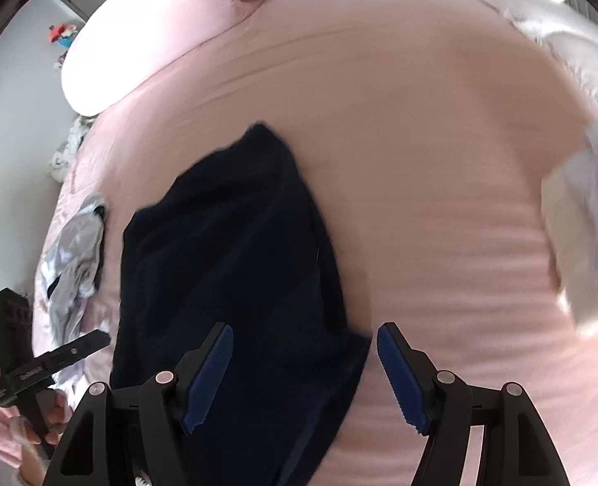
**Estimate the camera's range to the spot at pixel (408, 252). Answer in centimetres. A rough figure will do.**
18

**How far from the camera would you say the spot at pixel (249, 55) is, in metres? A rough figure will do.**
0.40

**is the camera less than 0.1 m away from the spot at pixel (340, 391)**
Nope.

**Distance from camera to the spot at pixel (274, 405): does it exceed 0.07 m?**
Yep.

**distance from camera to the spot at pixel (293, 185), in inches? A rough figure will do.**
9

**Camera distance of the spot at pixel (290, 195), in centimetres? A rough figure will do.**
22

